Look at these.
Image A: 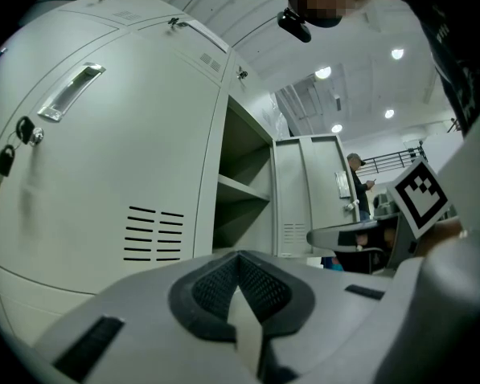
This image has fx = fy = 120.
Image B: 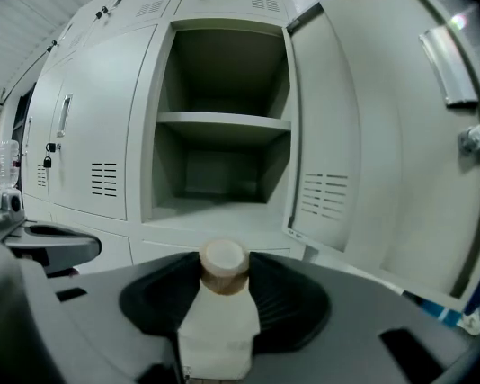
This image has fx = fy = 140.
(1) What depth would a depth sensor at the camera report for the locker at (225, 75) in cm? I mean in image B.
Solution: 38.1 centimeters
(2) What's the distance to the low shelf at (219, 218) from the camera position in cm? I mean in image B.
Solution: 27.8 centimeters
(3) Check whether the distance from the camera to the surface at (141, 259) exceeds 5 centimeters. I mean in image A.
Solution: yes
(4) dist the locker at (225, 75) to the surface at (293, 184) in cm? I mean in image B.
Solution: 44.3 centimeters
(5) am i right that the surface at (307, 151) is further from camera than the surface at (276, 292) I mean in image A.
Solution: yes
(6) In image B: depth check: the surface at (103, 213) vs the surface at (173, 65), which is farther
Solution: the surface at (173, 65)
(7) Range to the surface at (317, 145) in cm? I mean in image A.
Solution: 39.1 centimeters
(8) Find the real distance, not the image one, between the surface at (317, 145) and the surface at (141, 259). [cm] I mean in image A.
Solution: 55.0 centimeters
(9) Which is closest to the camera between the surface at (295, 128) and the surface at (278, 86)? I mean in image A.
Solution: the surface at (278, 86)
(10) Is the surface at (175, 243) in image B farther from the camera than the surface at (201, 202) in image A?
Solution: yes
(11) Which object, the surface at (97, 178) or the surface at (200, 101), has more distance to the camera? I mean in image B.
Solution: the surface at (200, 101)
